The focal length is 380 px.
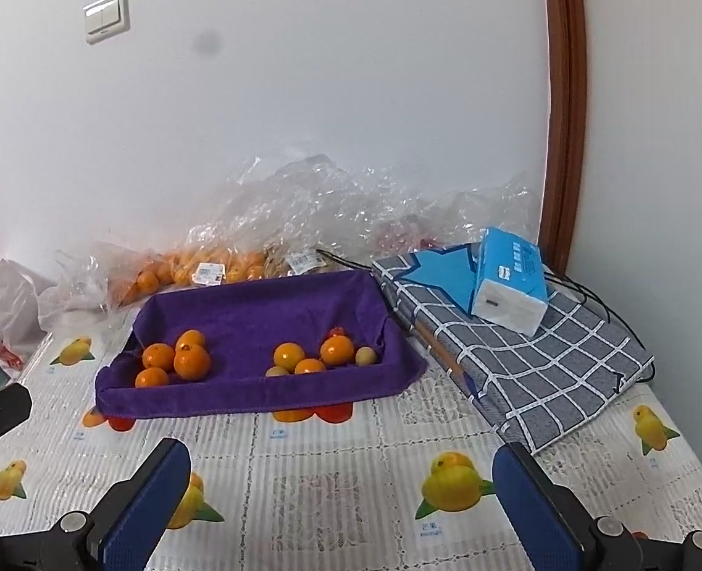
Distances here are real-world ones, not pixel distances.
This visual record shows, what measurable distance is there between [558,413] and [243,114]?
2.049ft

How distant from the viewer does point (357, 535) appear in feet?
0.811

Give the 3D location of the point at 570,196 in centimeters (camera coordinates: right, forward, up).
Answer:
(42.1, 63.7, 18.4)

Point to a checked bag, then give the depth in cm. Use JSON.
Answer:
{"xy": [533, 366], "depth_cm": 38.0}

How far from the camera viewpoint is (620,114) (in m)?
0.470

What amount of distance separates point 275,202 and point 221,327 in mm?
249

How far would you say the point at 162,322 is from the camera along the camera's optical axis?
0.501m

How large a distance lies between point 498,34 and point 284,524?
30.51 inches

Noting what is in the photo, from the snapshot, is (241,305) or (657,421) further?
(241,305)

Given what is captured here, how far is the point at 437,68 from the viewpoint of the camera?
0.573 metres

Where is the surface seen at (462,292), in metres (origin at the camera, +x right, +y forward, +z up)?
(0.147, 0.489, -0.007)

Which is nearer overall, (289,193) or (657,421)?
(657,421)

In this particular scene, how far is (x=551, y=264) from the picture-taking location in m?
0.715

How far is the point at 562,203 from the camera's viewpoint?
0.654 metres

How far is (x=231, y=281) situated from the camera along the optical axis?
0.579 m

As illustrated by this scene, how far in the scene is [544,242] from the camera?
708mm

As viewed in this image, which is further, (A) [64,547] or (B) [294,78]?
(B) [294,78]

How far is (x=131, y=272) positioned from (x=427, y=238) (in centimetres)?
49.7

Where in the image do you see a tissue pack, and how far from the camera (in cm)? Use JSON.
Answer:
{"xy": [510, 280], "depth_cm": 42.1}
